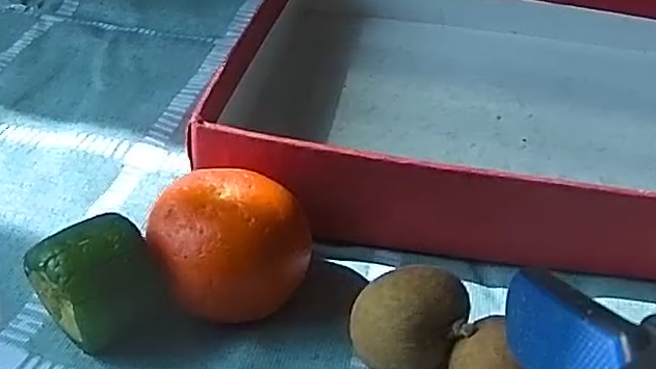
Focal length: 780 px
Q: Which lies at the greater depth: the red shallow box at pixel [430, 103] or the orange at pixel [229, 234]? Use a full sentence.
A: Of the red shallow box at pixel [430, 103] and the orange at pixel [229, 234], the one sitting further away is the red shallow box.
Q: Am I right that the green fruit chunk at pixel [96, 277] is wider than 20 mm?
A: Yep
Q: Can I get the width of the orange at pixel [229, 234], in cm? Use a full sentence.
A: The estimated width of the orange at pixel [229, 234] is 3.9 cm.
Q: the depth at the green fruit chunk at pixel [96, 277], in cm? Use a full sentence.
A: The camera sees the green fruit chunk at pixel [96, 277] at a depth of 18.2 cm.
